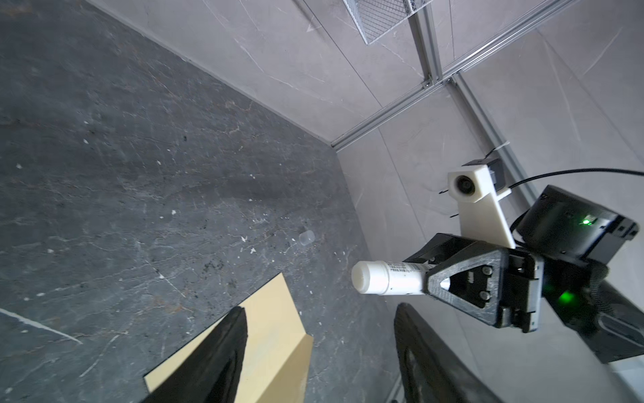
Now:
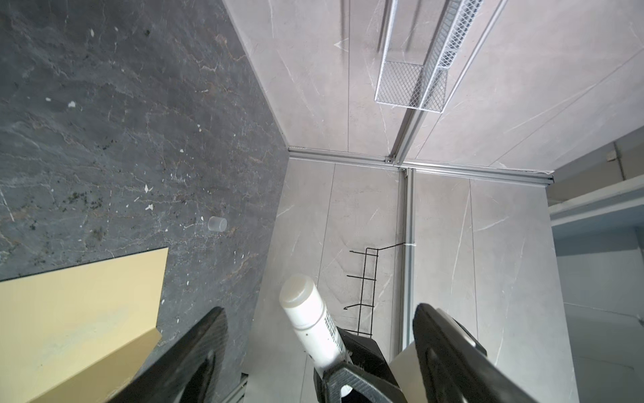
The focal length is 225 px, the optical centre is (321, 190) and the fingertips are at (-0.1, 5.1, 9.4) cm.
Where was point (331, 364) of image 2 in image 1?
[421, 283]
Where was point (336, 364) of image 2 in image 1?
[424, 279]
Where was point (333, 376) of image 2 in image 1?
[429, 287]
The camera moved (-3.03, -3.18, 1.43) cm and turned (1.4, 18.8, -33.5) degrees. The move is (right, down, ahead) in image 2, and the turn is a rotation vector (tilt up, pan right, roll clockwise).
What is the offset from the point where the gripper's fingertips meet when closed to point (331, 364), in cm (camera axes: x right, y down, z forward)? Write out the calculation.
Same point in image 1: (421, 283)
Lens distortion: small
Corrected for the turn = (421, 283) rotated by (-1.4, -18.8, 33.5) degrees = (281, 303)
Disparity in y = 303 - 364 = -61 px
Pixels from centre = 303 - 190 = 113 px
Depth = (focal length * move down - pixels from centre * move ahead) / disparity = (225 * (-3.18) - 113 * 1.43) / (-61) = (-715.5 - 161.59) / (-61) = -877.09 / (-61) = 14.4 cm
Right of the camera ~ 0.6 cm
Down from the camera ~ 10.4 cm
From the fingertips = (right, down, depth) - fingertips = (0.6, 10.4, 14.4) - (-0.1, 5.1, 9.4) = (0.7, 5.3, 5.0) cm
Would closing now pinch that exact spot? no
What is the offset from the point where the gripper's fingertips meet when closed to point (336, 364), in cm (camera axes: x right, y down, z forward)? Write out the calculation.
Same point in image 1: (424, 279)
Lens distortion: small, but non-square pixels can throw off triangulation
Estimated depth ~ 15.2 cm
Right of the camera ~ 1.0 cm
Down from the camera ~ 11.0 cm
From the fingertips = (right, down, depth) - fingertips = (1.0, 11.0, 15.2) - (-0.1, 5.1, 9.4) = (1.1, 5.9, 5.8) cm
Would closing now pinch that exact spot? no
